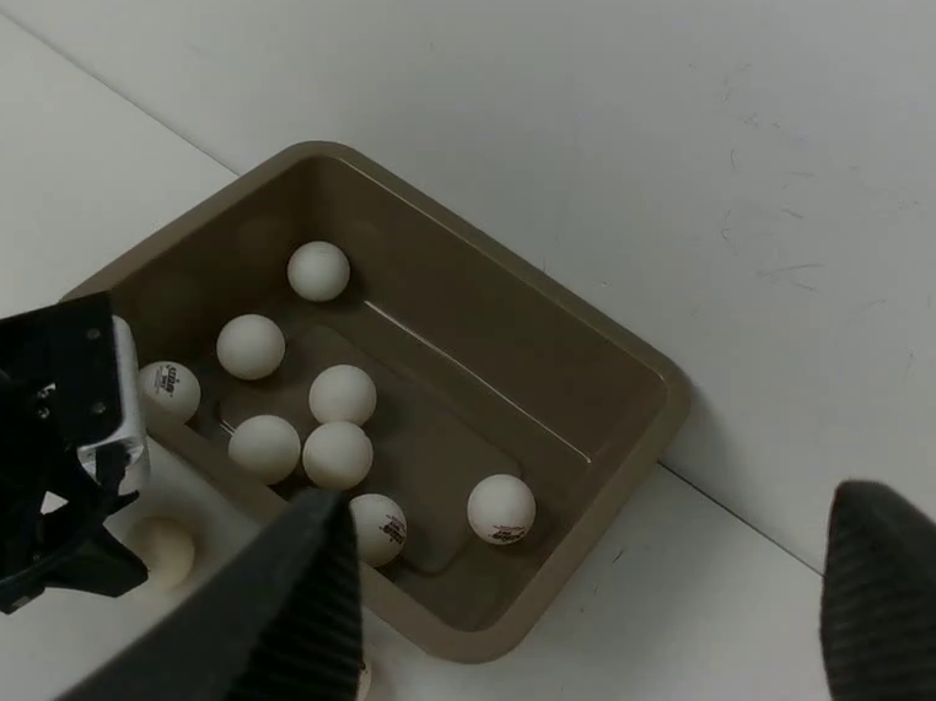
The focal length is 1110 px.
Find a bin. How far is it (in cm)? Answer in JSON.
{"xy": [662, 393], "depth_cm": 64.8}
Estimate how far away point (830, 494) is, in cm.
65.7
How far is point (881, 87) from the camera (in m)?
0.492
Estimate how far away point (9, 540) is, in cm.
47.4
